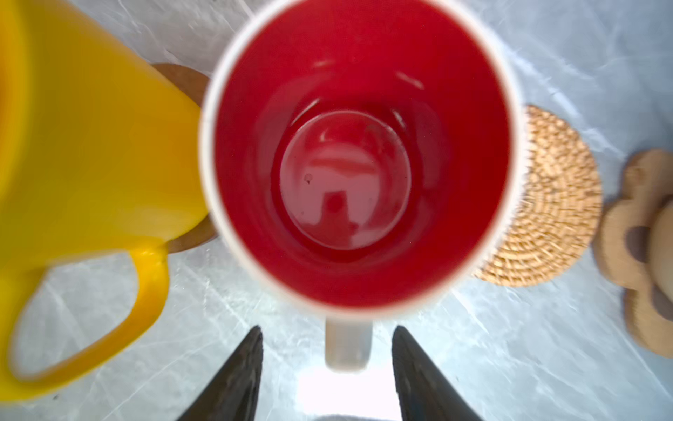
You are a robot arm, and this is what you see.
[INFO] camera-to-point at (117, 100) distance: 6.6cm
[INFO] front-most of the point at (376, 198), the yellow ceramic mug located at (91, 146): the yellow ceramic mug located at (91, 146)
[INFO] farther from camera (the point at (454, 360) vs the point at (82, 361)): the point at (454, 360)
[INFO] the point at (570, 208) z distance from camera: 14.6cm
[INFO] depth of the point at (175, 150): 9.1cm
[INFO] lens-to-point at (141, 388) distance: 15.4cm
